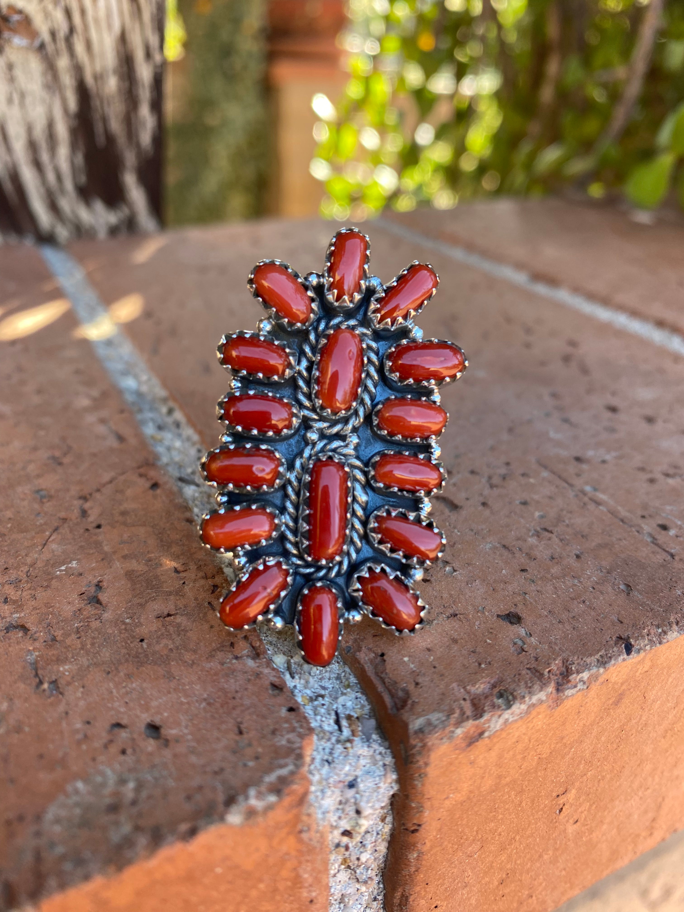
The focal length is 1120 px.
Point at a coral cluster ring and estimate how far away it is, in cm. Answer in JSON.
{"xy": [331, 450], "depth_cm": 12.8}
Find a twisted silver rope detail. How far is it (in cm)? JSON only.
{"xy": [356, 508], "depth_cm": 12.8}
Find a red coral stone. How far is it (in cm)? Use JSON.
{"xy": [327, 509], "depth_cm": 12.4}
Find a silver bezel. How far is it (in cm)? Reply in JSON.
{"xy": [305, 509], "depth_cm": 12.5}
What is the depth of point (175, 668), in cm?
11.8
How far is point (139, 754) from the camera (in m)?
0.109
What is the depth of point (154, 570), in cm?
13.0
